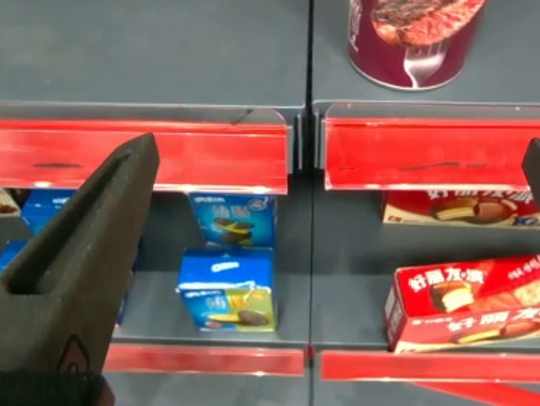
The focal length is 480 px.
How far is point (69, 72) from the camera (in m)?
0.275
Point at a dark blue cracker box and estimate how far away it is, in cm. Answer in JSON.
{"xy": [235, 216], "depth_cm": 58.7}
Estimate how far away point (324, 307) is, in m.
0.604
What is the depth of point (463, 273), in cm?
50.6
